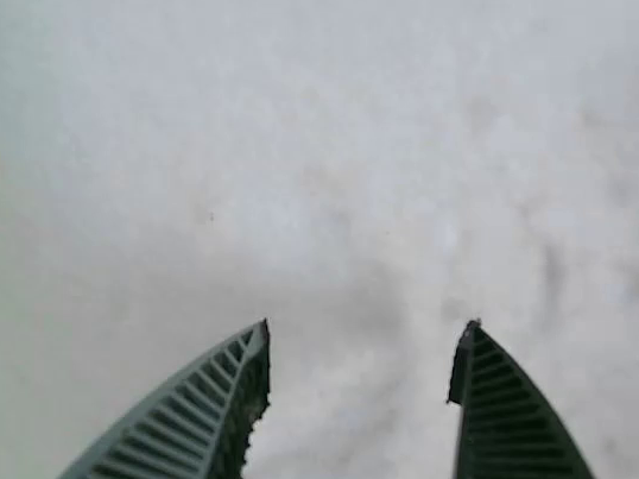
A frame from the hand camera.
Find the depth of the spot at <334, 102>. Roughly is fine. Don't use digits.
five inches

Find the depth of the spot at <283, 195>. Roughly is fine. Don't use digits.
six inches

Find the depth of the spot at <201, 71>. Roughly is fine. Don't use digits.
five inches

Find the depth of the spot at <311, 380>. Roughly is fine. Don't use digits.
six inches

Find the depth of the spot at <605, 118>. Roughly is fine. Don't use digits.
five inches

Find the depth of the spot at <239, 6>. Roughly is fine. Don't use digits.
five inches

